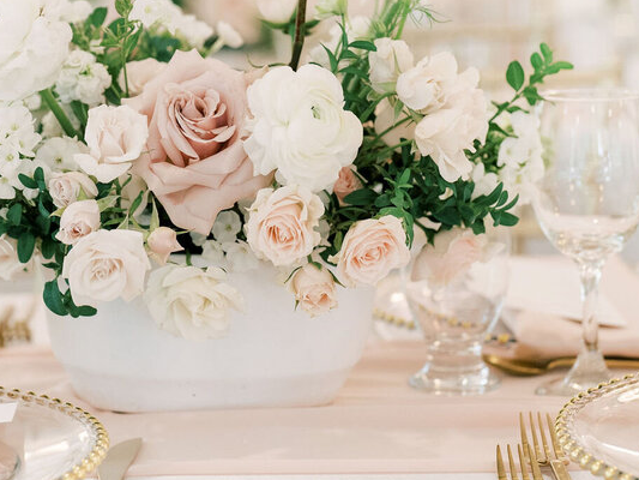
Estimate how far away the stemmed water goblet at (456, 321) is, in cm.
93.6
